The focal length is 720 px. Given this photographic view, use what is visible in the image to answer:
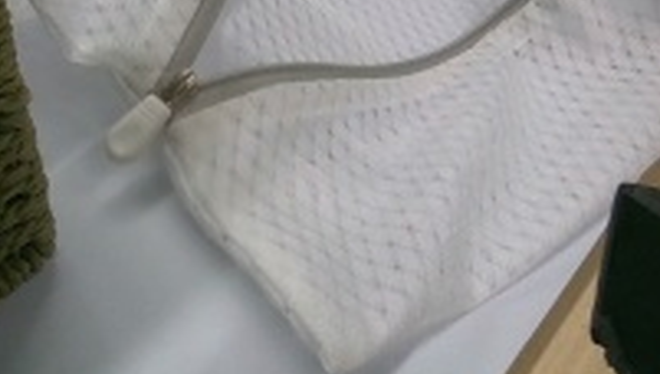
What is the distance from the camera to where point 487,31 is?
26.1 cm

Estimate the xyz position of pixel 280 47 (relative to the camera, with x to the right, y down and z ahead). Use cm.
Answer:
(-1.7, -4.6, 23.5)

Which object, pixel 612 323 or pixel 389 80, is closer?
pixel 612 323

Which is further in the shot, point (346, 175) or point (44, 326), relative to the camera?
point (346, 175)

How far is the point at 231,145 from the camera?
0.658 ft

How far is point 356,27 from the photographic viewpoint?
248 millimetres

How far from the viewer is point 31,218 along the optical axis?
0.15 meters

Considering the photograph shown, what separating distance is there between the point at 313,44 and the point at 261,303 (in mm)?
97

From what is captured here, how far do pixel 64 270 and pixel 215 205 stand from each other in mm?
43

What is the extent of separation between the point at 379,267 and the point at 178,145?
0.06m

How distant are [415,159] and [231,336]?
78 mm

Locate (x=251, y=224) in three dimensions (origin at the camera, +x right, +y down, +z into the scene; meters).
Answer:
(-0.022, 0.010, 0.191)

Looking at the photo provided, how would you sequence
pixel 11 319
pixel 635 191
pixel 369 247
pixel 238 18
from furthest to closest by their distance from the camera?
pixel 238 18 → pixel 369 247 → pixel 11 319 → pixel 635 191

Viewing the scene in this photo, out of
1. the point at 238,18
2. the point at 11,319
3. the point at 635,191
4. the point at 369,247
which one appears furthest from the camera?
the point at 238,18

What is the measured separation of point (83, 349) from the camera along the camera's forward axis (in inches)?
6.35

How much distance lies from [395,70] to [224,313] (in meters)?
0.10

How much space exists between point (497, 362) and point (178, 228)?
0.09 meters

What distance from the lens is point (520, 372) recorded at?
197 mm

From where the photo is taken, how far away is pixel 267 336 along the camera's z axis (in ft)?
0.57

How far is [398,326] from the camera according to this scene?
0.18 meters

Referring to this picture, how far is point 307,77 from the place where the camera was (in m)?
0.22

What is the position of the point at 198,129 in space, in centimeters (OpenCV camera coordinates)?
(-3.8, -1.6, 20.0)

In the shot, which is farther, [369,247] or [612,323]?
[369,247]
